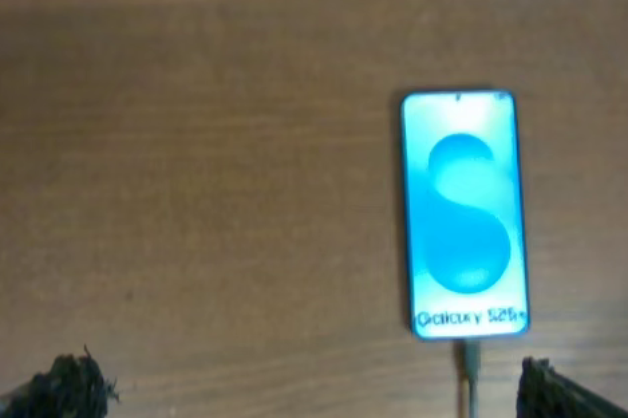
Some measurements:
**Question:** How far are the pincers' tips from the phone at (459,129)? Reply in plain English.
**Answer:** The Euclidean distance from the gripper fingertips to the phone at (459,129) is 9.0 inches.

